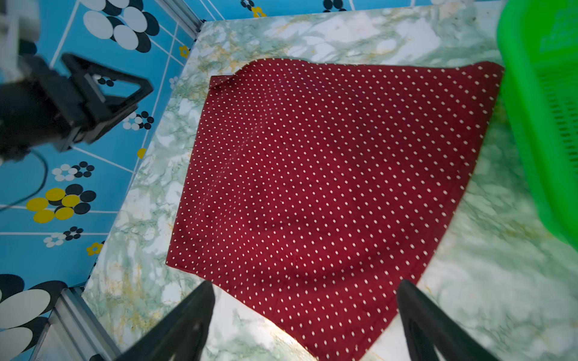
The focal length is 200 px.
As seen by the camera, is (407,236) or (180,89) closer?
(407,236)

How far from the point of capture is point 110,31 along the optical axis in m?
0.46

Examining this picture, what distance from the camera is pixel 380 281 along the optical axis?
0.810 ft

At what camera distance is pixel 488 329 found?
0.21 metres

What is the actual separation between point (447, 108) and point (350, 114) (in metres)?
0.13

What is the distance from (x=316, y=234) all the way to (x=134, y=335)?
0.42 meters

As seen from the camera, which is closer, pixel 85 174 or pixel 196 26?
pixel 85 174

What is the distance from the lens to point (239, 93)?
423mm

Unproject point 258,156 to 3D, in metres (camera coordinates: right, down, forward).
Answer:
(-0.072, -0.034, 0.363)

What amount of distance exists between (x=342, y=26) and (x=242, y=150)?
0.29 metres

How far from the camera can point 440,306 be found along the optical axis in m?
0.23

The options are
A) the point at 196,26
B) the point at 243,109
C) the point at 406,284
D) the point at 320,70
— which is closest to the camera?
the point at 406,284

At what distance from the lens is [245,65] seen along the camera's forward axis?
417mm

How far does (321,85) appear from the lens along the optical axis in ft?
1.15

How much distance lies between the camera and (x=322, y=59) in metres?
0.38

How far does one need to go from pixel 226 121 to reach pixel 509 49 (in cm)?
41.7

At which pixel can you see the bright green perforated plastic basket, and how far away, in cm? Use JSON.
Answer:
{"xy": [532, 124], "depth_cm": 16.2}

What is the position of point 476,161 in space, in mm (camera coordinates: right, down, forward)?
(215, -17, 243)
